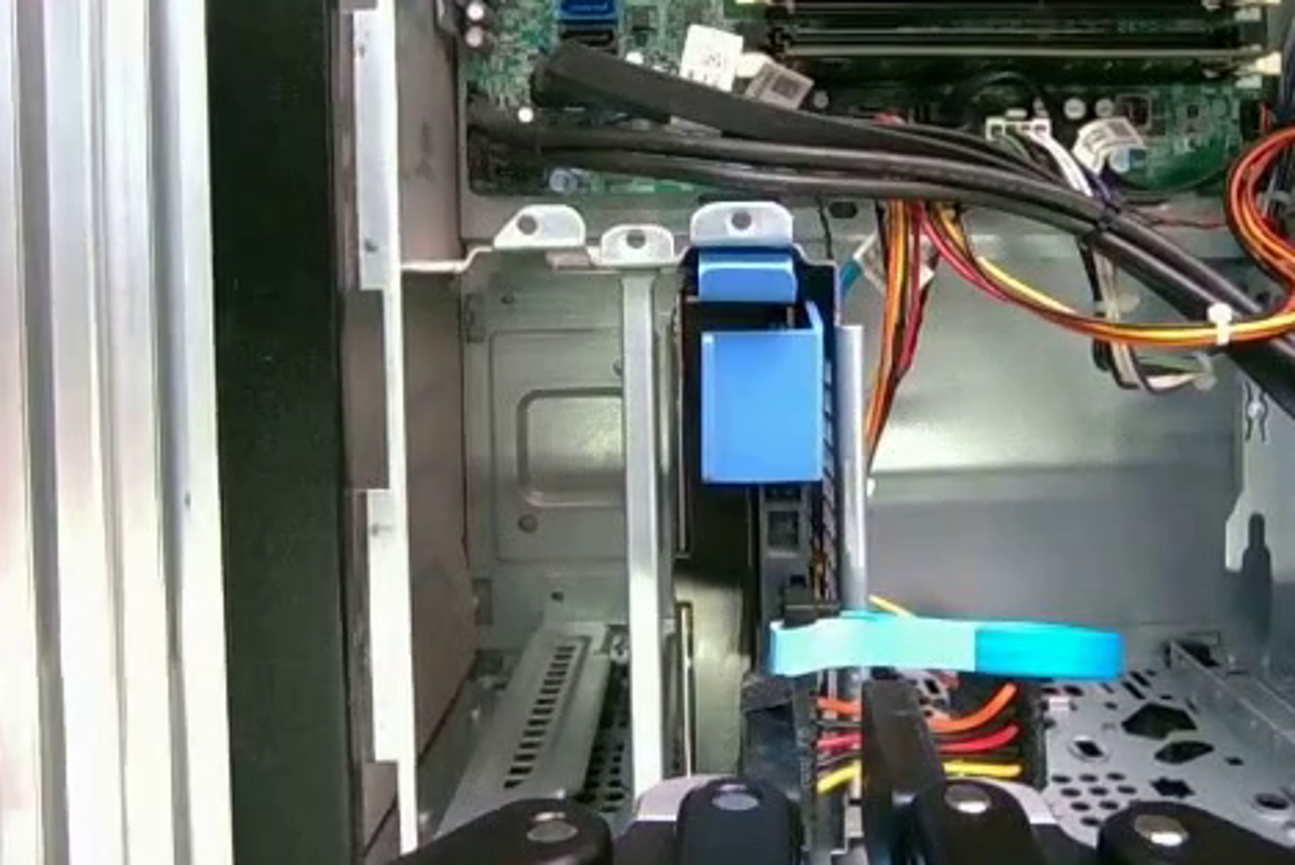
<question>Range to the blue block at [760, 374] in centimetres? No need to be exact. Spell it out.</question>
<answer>nineteen centimetres</answer>
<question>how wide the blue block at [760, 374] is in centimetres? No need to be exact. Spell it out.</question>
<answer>two centimetres</answer>
